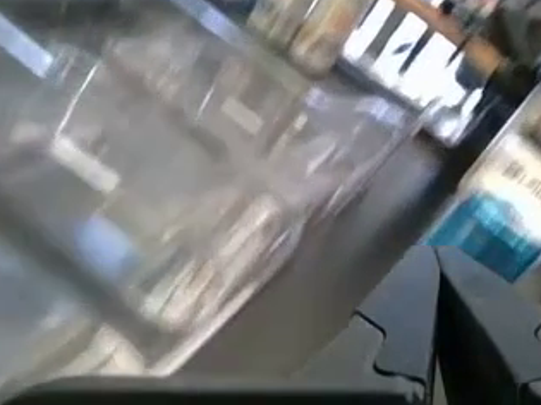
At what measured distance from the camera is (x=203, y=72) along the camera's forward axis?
51.6cm

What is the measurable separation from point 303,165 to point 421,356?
0.417m

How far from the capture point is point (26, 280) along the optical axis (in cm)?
27.3

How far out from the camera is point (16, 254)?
0.919ft

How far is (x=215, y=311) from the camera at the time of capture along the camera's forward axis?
30.9cm

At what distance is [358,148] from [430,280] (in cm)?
47.9

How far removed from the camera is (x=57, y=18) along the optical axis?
0.466 meters

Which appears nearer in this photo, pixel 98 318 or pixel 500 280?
pixel 500 280

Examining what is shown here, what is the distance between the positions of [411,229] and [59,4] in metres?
0.344

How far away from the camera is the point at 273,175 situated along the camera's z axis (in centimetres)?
44.1

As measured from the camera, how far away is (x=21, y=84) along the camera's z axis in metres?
0.382

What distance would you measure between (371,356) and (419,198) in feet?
1.649

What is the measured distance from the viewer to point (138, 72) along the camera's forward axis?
1.516 ft

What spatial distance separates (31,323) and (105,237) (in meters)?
0.066

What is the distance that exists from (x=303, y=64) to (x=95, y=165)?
372mm

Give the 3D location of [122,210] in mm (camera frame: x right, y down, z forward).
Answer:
(-80, 4, 334)

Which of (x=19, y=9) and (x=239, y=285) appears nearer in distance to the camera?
(x=239, y=285)

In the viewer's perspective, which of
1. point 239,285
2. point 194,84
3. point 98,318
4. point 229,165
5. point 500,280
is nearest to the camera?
point 500,280

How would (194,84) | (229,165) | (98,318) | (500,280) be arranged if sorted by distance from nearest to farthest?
(500,280), (98,318), (229,165), (194,84)

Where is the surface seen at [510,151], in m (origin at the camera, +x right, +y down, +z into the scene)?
(0.131, -0.027, 0.285)

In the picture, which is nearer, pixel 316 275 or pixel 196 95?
pixel 316 275

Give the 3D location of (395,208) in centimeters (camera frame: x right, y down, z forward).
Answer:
(11.6, 0.6, 50.2)

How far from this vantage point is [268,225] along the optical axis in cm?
38.8
